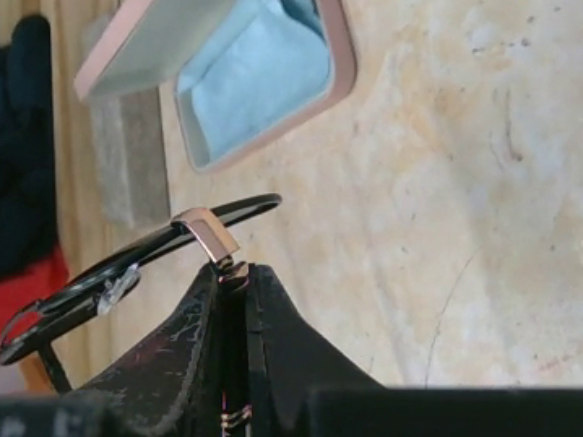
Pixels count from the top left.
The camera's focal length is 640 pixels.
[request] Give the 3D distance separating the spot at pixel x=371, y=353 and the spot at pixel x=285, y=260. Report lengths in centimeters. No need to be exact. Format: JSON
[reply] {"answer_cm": 8}
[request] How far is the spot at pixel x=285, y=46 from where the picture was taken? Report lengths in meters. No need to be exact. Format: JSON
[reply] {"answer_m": 0.32}
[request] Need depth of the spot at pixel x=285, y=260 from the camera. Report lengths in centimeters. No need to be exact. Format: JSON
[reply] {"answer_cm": 37}
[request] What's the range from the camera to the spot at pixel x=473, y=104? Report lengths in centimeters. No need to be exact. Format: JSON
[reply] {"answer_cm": 25}
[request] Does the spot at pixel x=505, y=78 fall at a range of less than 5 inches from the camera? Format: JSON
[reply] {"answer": false}
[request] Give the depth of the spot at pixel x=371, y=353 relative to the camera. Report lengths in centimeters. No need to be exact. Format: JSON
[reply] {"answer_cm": 32}
